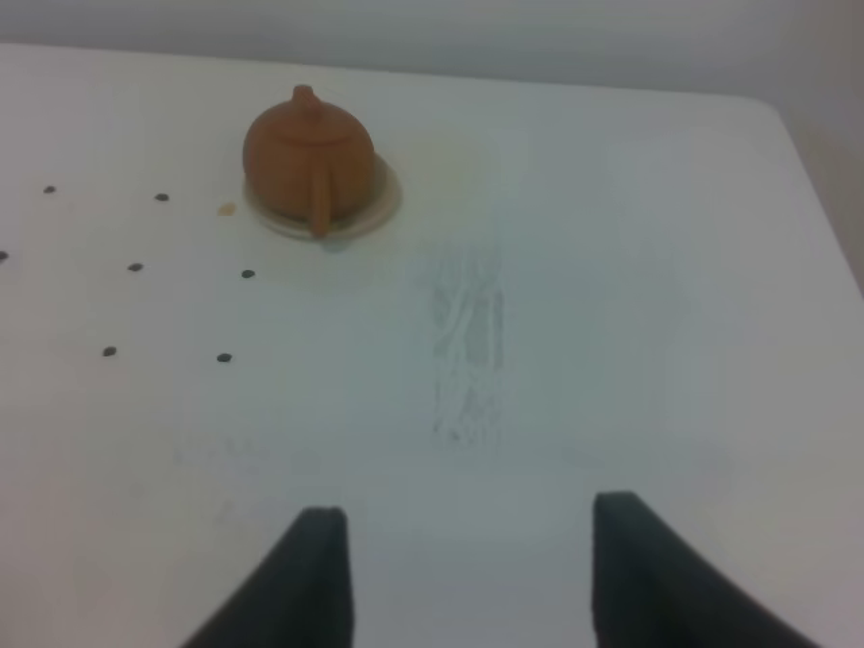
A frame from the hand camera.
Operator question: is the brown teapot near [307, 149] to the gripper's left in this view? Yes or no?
Yes.
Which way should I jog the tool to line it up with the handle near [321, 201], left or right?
Left.
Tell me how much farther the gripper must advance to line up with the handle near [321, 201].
0.422 m.
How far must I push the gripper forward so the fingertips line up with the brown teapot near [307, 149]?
0.435 m.
